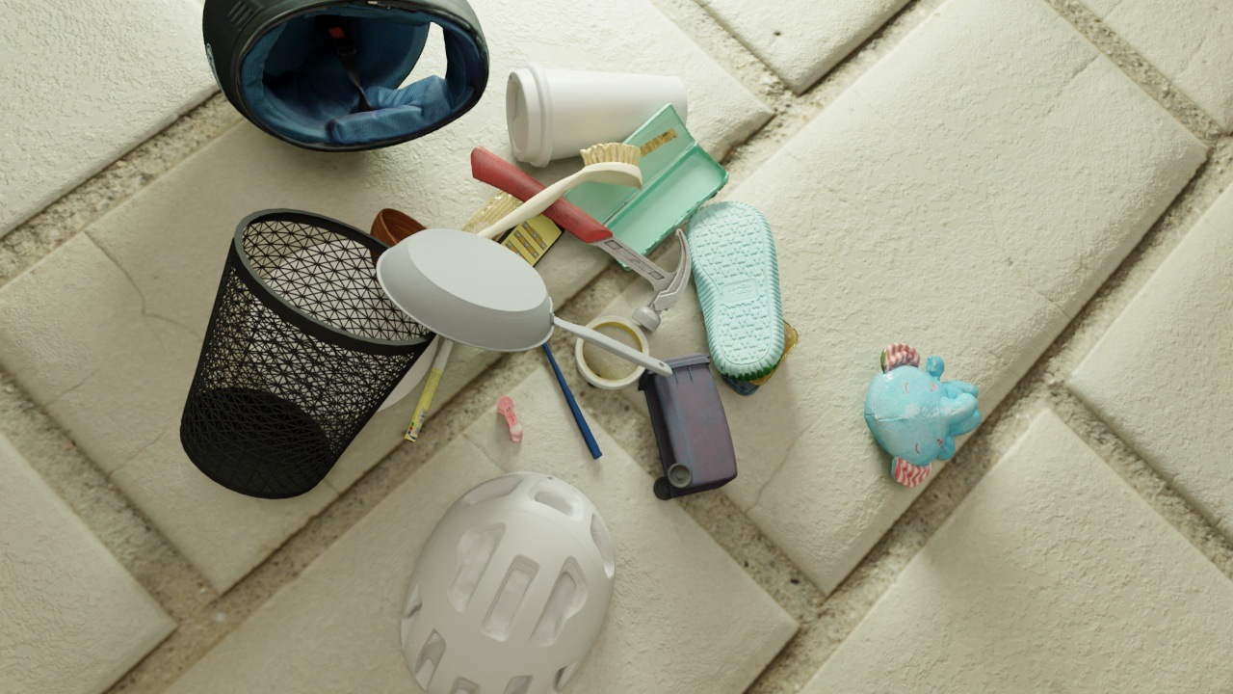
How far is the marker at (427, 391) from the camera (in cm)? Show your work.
Edges: (448, 340), (410, 441)
True size across the line of sight ≈ 13.2 cm
Apparent size = √((448 - 410)² + (441 - 340)²) = 108 px
Focal length ≈ 880 px
Depth = focal length · true size / apparent size = 880 · 13.2 / 108 = 107.6 cm
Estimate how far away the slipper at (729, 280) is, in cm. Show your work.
Edges: (724, 201), (753, 380)
True size across the line of sight ≈ 23.1 cm
Apparent size = √((753 - 724)² + (380 - 201)²) = 181 px
Depth = focal length · true size / apparent size = 880 · 23.1 / 181 = 112.3 cm
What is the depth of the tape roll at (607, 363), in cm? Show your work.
Edges: (574, 352), (649, 352)
True size across the line of sight ≈ 9.6 cm
Apparent size = 649 - 574 = 75 px
Depth = focal length · true size / apparent size = 880 · 9.6 / 75 = 112.6 cm
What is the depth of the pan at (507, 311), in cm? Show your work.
Edges: (410, 236), (663, 376)
True size across the line of sight ≈ 32.0 cm
Apparent size = √((663 - 410)² + (376 - 236)²) = 289 px
Depth = focal length · true size / apparent size = 880 · 32.0 / 289 = 97.4 cm
